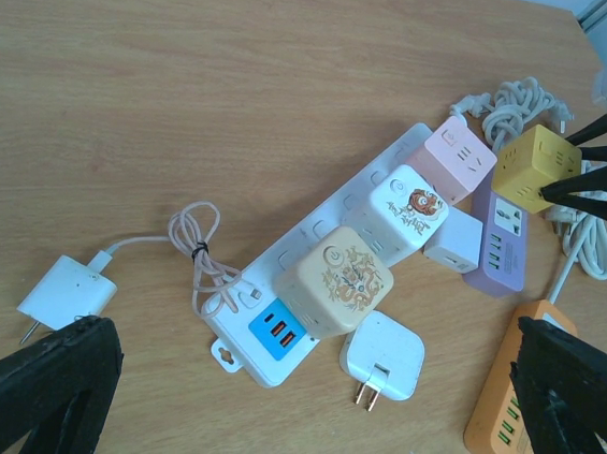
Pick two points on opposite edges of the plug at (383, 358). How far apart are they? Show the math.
Physical size ≈ 7.2 cm
Opposite edges: (356, 404), (403, 327)
Size in the image = √((403 − 356)² + (404 − 327)²) = 90 px
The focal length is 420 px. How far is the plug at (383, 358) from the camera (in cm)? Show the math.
Distance from the camera = focal length × physical size ÷ size in the image = 420 × 7.2 ÷ 90 = 33.6 cm
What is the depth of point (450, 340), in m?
0.386
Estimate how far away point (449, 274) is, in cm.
41.8
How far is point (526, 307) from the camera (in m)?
0.413
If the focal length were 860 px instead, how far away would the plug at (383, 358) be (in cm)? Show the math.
Distance from the camera = focal length × physical size ÷ size in the image = 860 × 7.2 ÷ 90 = 68.8 cm
